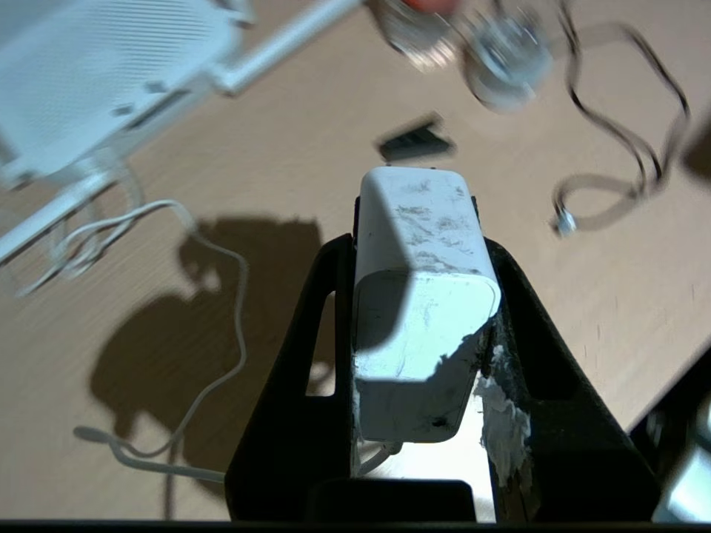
<question>depth of the spot at (490, 205)
Answer in cm. Roughly is fine.</question>
<answer>45 centimeters</answer>
<question>For this image, determine the depth of the spot at (261, 329). Answer in cm. Roughly is fine.</question>
<answer>42 centimeters</answer>
<question>depth from camera for the spot at (556, 296)
Answer in cm. Roughly is fine.</question>
<answer>42 centimeters</answer>
<question>the spot at (168, 198) or the spot at (81, 429) nearer to camera</question>
<answer>The spot at (81, 429)</answer>
<question>How far off is the spot at (211, 363) from whoever took this picture (cm)? Roughly is fine.</question>
<answer>41 centimeters</answer>
<question>What's the camera's distance to the spot at (58, 223) (cm)? Roughly is fine.</question>
<answer>43 centimeters</answer>
